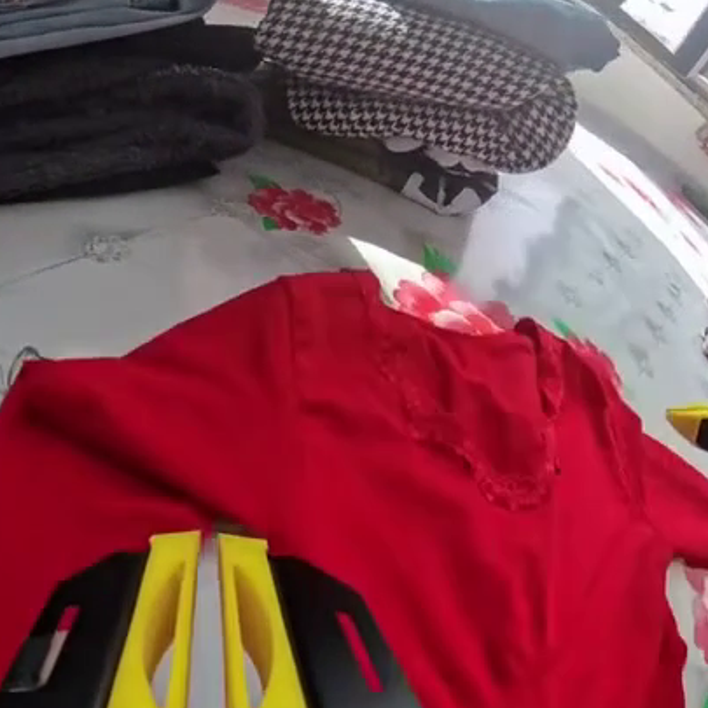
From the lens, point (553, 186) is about 86.3 cm away.
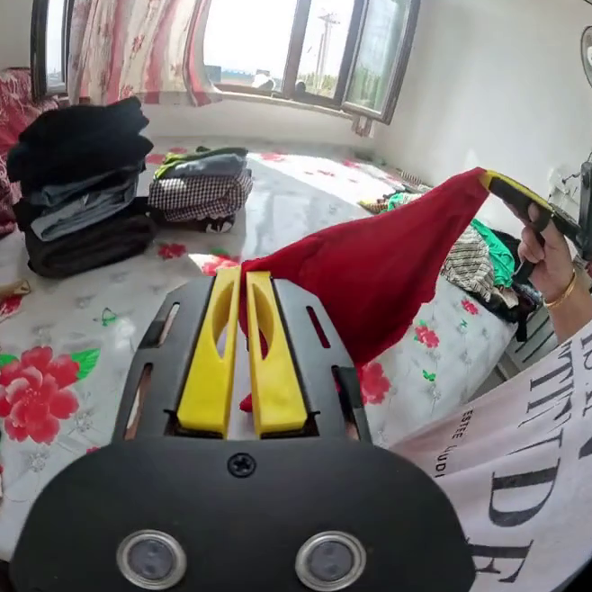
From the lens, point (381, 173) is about 202.4 cm away.
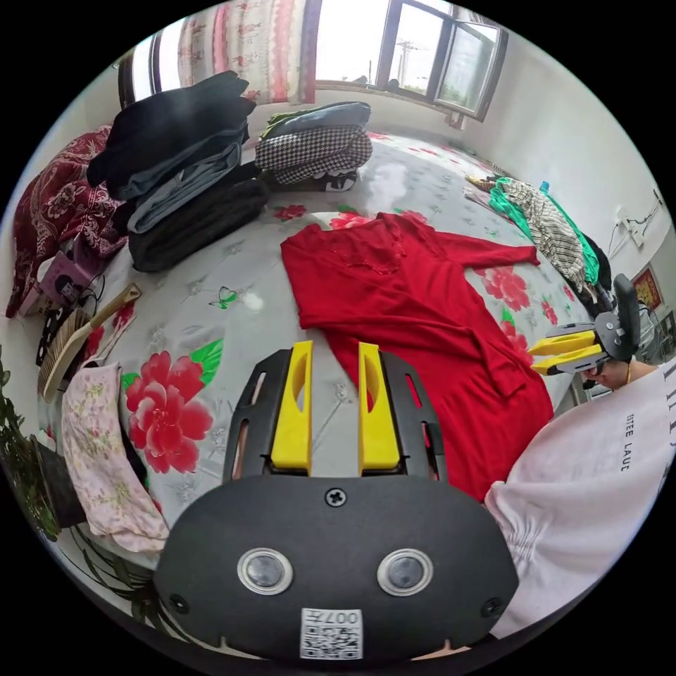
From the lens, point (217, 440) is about 22.6 cm away.
